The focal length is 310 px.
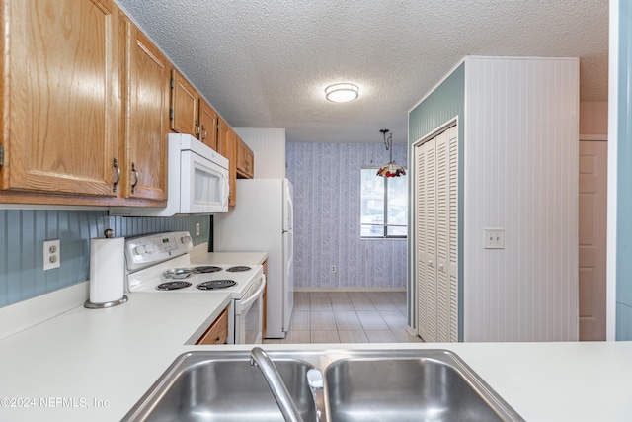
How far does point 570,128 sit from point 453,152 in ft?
2.37

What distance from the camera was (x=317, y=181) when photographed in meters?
4.88

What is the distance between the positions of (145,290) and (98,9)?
132 cm

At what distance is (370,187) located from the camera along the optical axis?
502 cm

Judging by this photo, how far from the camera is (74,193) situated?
93 cm

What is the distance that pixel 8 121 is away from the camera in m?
0.71

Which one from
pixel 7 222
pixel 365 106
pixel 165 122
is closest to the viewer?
pixel 7 222

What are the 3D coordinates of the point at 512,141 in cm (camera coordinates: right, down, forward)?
(131, -46, 205)

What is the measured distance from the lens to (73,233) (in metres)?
1.36

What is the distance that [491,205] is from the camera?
207 cm

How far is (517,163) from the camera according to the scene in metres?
2.06

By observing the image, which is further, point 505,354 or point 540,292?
point 540,292

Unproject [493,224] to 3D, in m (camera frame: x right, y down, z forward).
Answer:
(1.19, 0.09, 2.07)

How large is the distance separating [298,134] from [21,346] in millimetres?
3687

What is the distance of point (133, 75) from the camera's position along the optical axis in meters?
1.26

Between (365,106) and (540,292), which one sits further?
(365,106)

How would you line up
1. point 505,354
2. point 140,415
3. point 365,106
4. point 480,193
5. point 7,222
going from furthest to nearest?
point 365,106
point 480,193
point 7,222
point 505,354
point 140,415

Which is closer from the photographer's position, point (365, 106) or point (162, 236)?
point (162, 236)

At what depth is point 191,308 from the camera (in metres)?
1.37

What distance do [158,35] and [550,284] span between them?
2.94 metres

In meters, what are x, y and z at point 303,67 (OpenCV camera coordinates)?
(-0.09, -1.04, 2.23)

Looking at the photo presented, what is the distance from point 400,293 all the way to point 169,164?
413cm

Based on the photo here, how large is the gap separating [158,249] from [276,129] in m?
2.34
